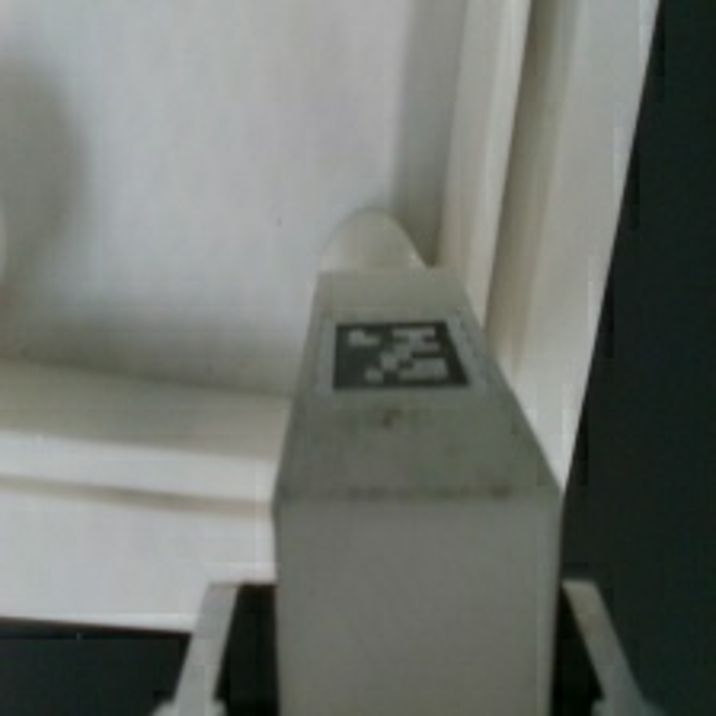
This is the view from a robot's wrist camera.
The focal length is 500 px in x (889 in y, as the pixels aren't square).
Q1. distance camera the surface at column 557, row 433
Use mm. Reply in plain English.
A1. The surface at column 557, row 433 sits 136 millimeters from the camera.

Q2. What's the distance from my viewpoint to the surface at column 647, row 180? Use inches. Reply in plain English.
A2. From the viewpoint of this photo, the surface at column 647, row 180 is 6.2 inches away.

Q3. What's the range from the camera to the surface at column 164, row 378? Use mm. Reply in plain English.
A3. The depth of the surface at column 164, row 378 is 143 millimeters.

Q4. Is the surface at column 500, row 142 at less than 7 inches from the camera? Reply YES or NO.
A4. YES

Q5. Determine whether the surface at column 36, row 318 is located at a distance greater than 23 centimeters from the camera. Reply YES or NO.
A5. NO

